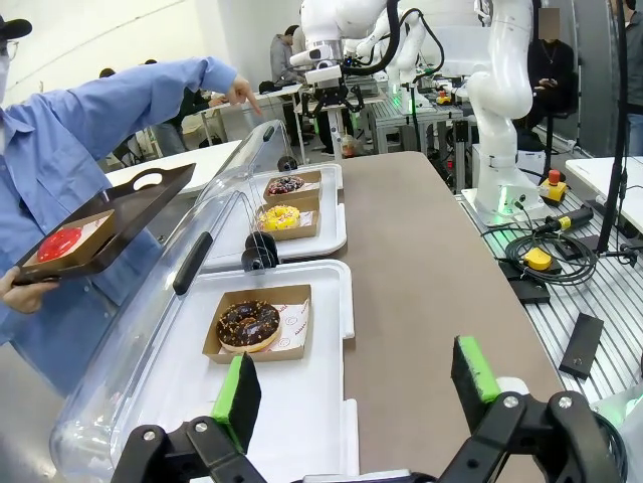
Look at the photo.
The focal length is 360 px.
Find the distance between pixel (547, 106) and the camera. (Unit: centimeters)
227.5

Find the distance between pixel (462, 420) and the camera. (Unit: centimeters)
35.2

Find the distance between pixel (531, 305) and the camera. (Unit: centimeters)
65.6

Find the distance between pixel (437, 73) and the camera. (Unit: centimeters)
259.4

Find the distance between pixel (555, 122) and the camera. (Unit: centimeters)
367.5

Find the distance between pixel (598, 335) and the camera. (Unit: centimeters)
52.5

